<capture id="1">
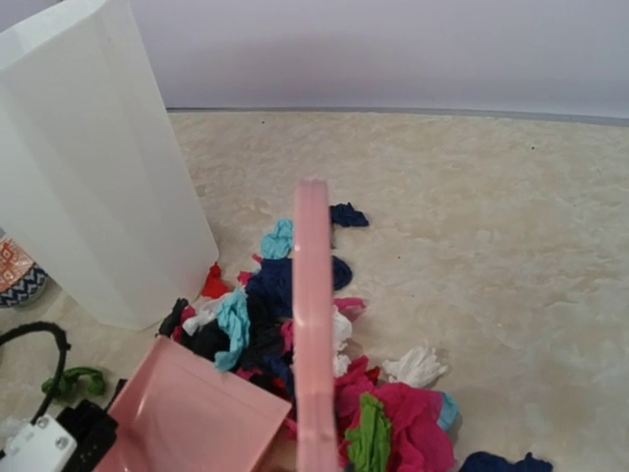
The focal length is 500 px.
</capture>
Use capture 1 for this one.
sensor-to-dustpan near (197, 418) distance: 38 cm
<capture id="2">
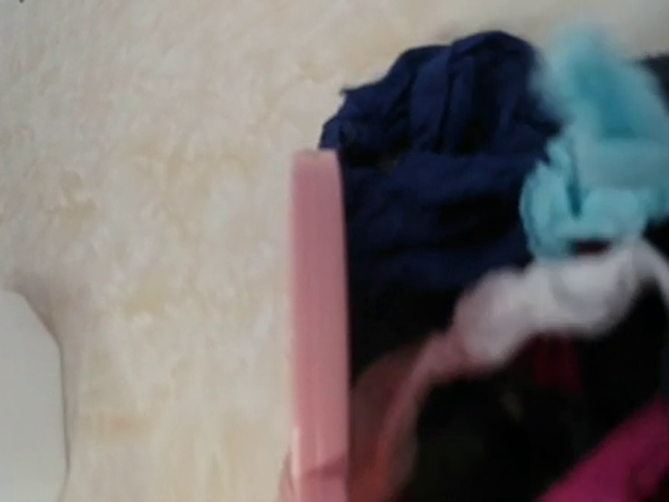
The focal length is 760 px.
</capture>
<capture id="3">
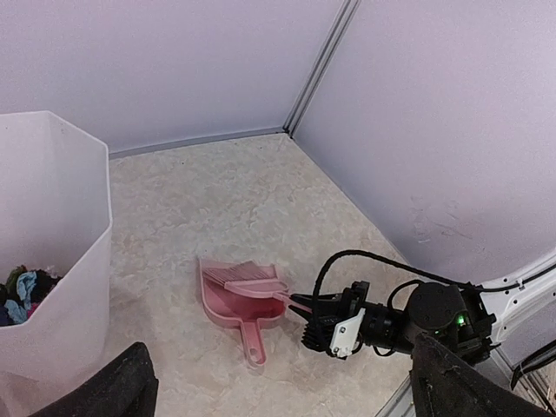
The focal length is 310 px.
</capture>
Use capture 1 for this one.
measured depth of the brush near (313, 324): 12 cm
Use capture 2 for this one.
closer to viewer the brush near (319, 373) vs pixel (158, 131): the brush near (319, 373)
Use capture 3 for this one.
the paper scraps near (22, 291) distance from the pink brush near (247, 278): 37 cm
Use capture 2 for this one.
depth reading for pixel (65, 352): 36 cm
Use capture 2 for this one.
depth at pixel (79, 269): 36 cm
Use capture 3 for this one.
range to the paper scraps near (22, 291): 28 cm
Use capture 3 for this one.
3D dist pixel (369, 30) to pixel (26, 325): 88 cm
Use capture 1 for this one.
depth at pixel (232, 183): 65 cm
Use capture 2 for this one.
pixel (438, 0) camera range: 23 cm
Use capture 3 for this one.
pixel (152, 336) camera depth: 40 cm
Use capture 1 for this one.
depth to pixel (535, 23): 52 cm
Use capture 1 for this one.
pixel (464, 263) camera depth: 44 cm
